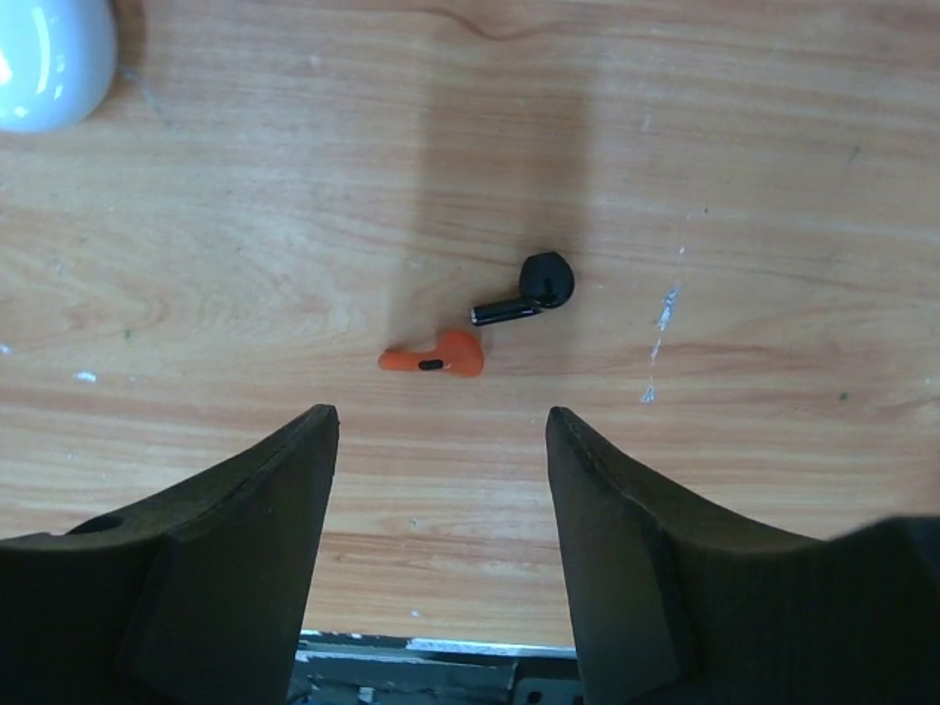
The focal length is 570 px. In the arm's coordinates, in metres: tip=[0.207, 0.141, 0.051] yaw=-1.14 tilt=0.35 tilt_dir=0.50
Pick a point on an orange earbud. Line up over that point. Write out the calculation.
Orange earbud: pixel (458, 353)
Spot straight below the gripper: (447, 363)
Gap right in the picture ≈ 0.003 m
Gap up in the picture ≈ 0.003 m
Picture right, in the arm's axes = (cos(yaw), sin(yaw)) = (cos(-1.14), sin(-1.14)) = (0.418, -0.909)
Picture up, in the arm's axes = (-sin(yaw), cos(yaw)) = (0.909, 0.418)
Move = gap right × picture right + gap up × picture up = 0.003 × (0.418, -0.909) + 0.003 × (0.909, 0.418) = (0.004, -0.001) m
Target = tip + move = (0.207, 0.141) + (0.004, -0.001) = (0.211, 0.140) m
Length of the move = √(0.004² + (-0.001)²) = 0.004 m
Lined up before moving (within 0.02 m)? 0.004 < 0.02, so yes
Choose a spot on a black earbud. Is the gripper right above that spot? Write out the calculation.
Black earbud: pixel (547, 278)
Spot straight below the gripper: (447, 363)
Gap right in the picture ≈ 0.029 m
Gap up in the picture ≈ 0.029 m
Picture right, in the arm's axes = (cos(yaw), sin(yaw)) = (cos(-1.14), sin(-1.14)) = (0.418, -0.909)
Picture up, in the arm's axes = (-sin(yaw), cos(yaw)) = (0.909, 0.418)
Move = gap right × picture right + gap up × picture up = 0.029 × (0.418, -0.909) + 0.029 × (0.909, 0.418) = (0.038, -0.014) m
Target = tip + move = (0.207, 0.141) + (0.038, -0.014) = (0.245, 0.127) m
Length of the move = √(0.038² + (-0.014)²) = 0.040 m
Lined up (within 0.02 m)? 0.040 ≥ 0.02, so no
